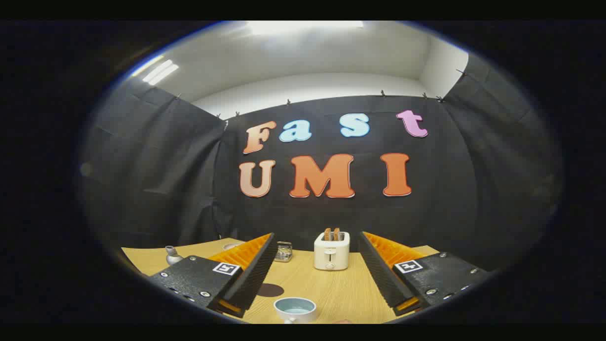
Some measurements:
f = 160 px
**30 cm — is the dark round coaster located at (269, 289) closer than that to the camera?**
no

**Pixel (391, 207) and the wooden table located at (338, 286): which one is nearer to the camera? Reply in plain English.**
Measured from the camera, the closer of pixel (391, 207) and the wooden table located at (338, 286) is the wooden table located at (338, 286).

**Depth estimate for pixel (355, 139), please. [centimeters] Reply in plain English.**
The z-distance from the camera to pixel (355, 139) is 87.0 cm.

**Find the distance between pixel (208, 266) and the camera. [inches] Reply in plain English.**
Pixel (208, 266) lies at roughly 2.5 in from the camera.

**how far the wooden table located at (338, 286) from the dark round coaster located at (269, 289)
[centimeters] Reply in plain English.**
The 3D distance between the wooden table located at (338, 286) and the dark round coaster located at (269, 289) comes to 22.2 cm.

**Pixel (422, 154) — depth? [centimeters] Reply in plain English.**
The depth of pixel (422, 154) is 72.9 cm.

